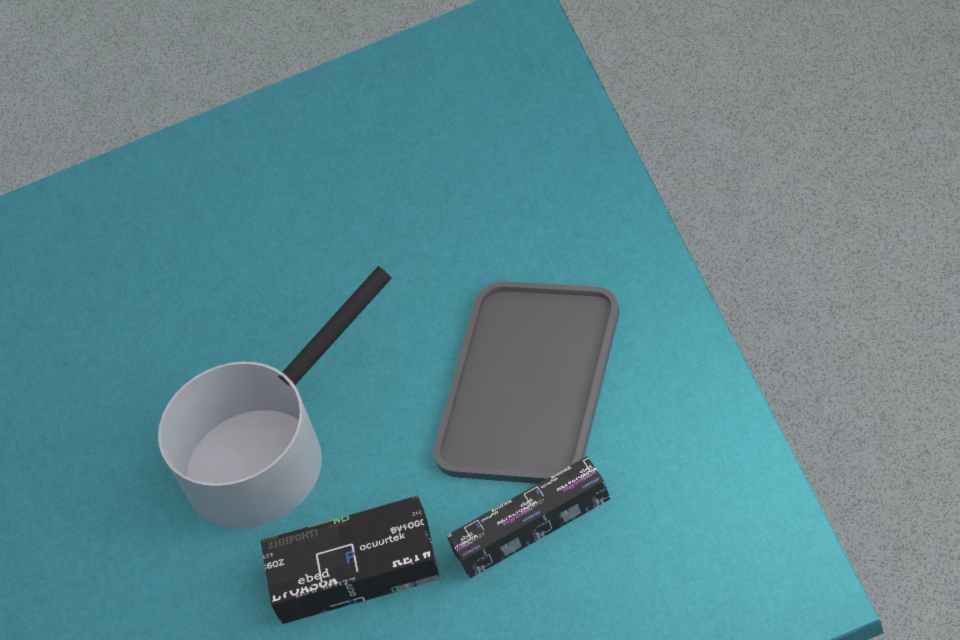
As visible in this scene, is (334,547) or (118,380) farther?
(118,380)

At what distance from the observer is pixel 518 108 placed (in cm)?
365.9

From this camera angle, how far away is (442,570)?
10.746 ft

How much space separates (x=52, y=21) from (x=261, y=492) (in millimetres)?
1818

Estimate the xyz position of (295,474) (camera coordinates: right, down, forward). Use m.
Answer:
(-0.209, 0.175, 3.335)

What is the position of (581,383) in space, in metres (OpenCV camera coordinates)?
(0.117, 0.073, 3.383)

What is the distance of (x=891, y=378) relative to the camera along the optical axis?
13.561 ft

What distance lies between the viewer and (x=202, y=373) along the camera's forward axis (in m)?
3.394

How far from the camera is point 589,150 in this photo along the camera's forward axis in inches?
141.46

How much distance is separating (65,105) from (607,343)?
1.675m

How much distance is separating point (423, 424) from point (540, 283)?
224 mm

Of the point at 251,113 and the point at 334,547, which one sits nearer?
the point at 334,547

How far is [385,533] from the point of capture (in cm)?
326.9

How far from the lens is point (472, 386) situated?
341.4 centimetres

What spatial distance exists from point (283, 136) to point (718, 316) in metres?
0.653

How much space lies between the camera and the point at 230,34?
4820 mm
